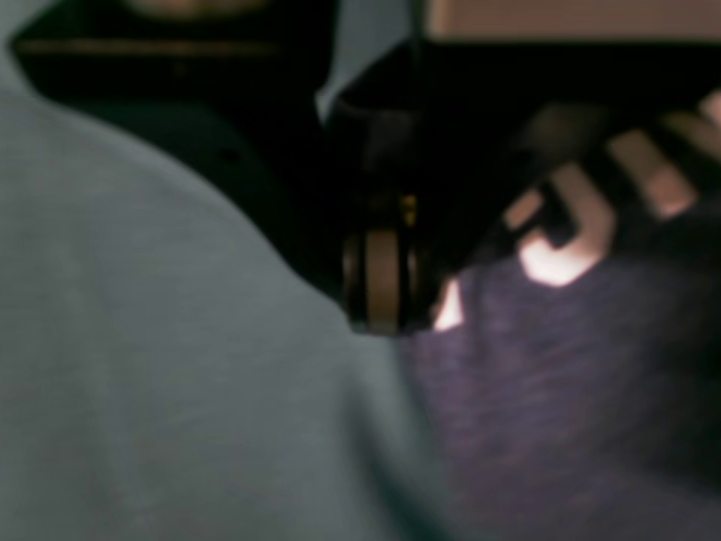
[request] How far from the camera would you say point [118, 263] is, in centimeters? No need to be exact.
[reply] Approximately 10 cm.
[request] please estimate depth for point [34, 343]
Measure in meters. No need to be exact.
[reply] Approximately 0.10 m.
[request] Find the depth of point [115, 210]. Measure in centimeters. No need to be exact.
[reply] Approximately 11 cm.
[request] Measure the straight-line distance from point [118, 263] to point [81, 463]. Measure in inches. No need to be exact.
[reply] Approximately 2 in.
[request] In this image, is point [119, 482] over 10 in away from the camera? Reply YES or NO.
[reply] NO.
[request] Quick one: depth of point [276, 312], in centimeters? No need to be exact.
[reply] Approximately 11 cm.
